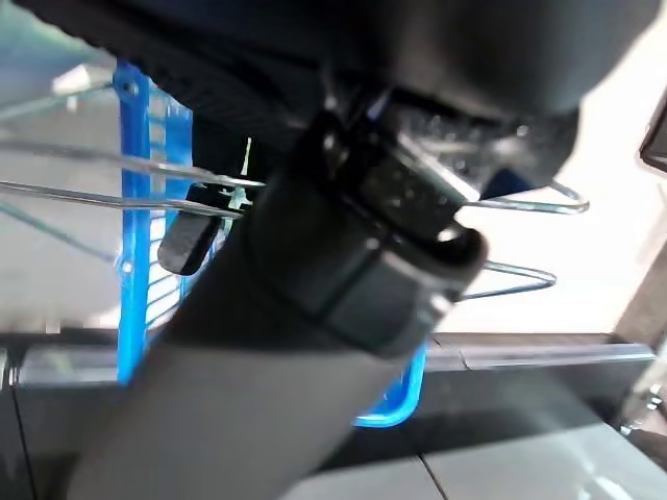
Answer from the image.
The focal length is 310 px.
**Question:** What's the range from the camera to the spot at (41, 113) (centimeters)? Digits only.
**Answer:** 42.0

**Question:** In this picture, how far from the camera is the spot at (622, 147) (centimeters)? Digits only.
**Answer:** 79.4

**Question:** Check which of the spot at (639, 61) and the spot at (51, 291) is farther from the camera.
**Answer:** spot at (639, 61)

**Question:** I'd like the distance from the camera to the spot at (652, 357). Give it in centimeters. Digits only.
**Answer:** 100.3

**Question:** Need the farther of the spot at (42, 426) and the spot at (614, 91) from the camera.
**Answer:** spot at (614, 91)

